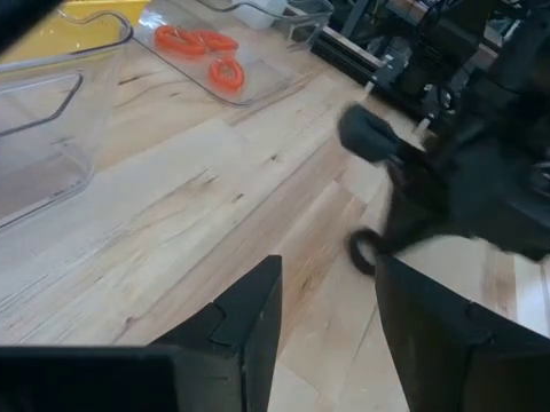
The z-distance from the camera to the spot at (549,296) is 0.392 m.
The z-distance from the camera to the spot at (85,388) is 0.037 m.
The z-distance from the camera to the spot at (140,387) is 0.037 m.
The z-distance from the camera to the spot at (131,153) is 0.304 m.
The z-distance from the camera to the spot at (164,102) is 0.370 m.
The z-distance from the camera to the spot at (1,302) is 0.195 m.
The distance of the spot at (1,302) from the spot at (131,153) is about 0.144 m.
